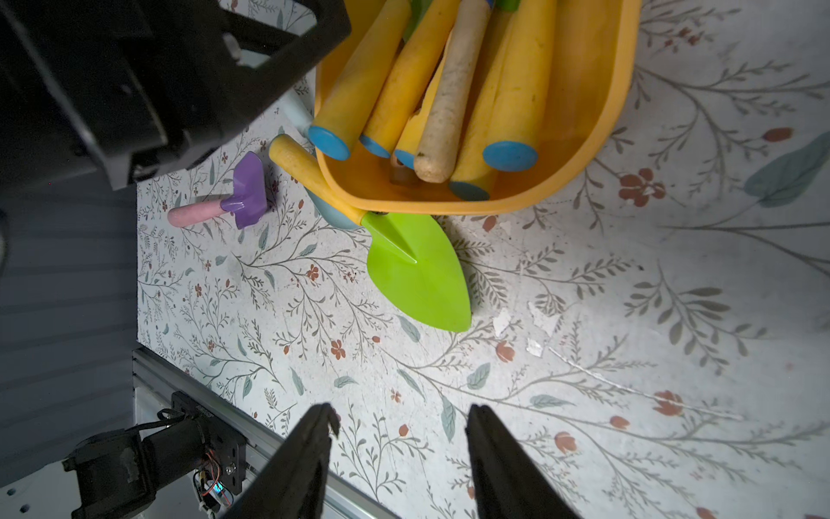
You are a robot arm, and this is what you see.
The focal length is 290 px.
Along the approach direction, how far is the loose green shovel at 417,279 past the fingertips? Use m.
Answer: Looking down the gripper's axis, the fingertips are behind the loose green shovel at 417,279 by 0.131 m.
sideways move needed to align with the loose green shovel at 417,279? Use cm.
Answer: Lining my fingers up with the loose green shovel at 417,279 takes a sideways move of 1.0 cm to the right.
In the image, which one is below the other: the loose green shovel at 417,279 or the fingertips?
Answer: The fingertips appear below the loose green shovel at 417,279 in the image.
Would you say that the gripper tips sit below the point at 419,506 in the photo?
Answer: No.
